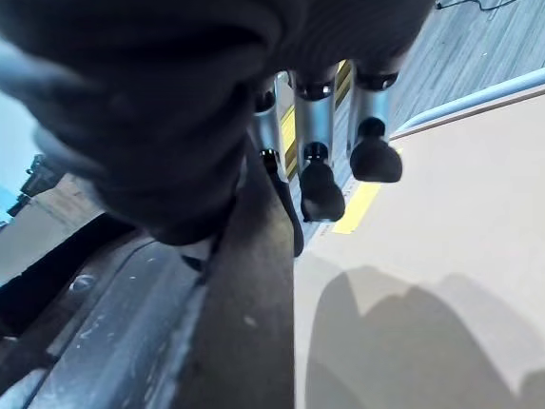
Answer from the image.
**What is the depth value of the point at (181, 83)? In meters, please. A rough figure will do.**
0.05

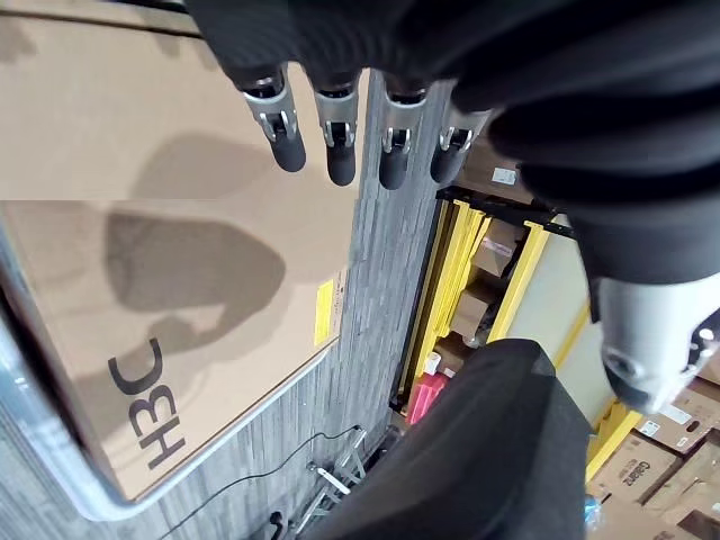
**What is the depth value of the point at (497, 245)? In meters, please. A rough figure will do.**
1.63

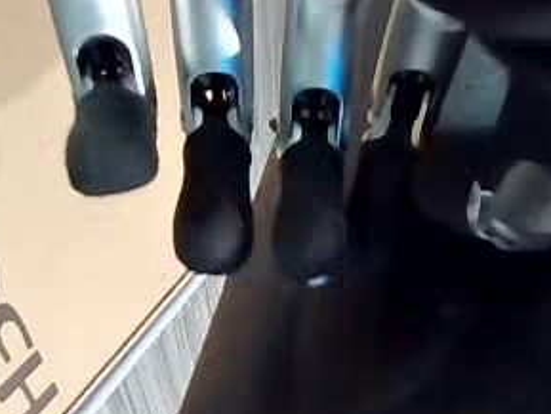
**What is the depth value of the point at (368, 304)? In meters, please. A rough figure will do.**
0.11

